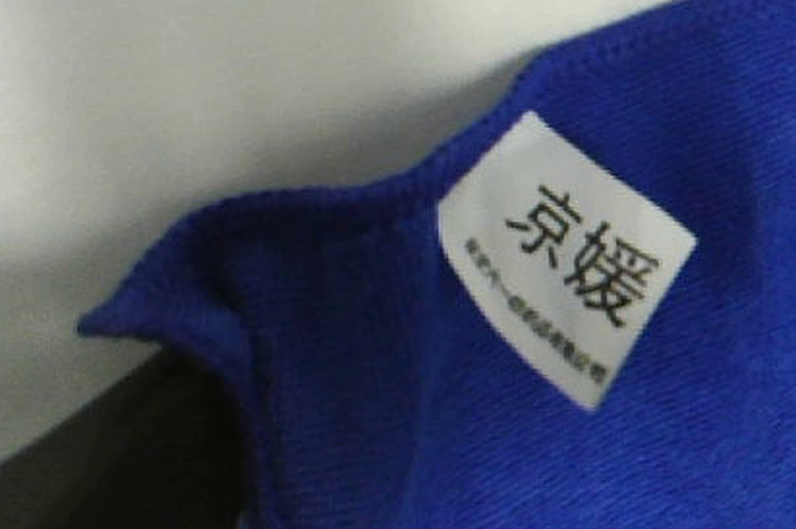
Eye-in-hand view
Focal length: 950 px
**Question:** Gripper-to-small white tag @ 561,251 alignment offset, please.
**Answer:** right: 0.5 cm / up: 1.2 cm

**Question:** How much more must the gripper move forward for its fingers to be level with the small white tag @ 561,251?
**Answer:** 1.5 cm

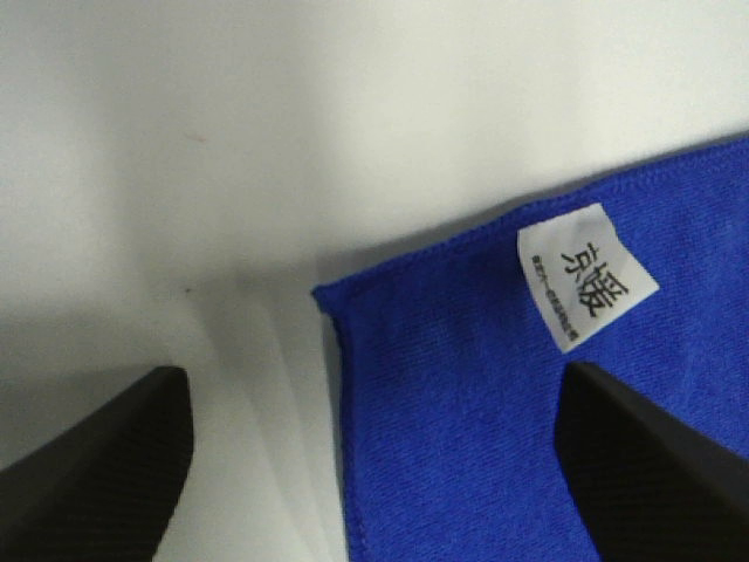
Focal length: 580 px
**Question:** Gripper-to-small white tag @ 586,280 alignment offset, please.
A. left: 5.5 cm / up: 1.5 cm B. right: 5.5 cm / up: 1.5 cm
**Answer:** B

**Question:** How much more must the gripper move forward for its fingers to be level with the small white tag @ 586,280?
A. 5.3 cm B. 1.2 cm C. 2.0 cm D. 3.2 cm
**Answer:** D

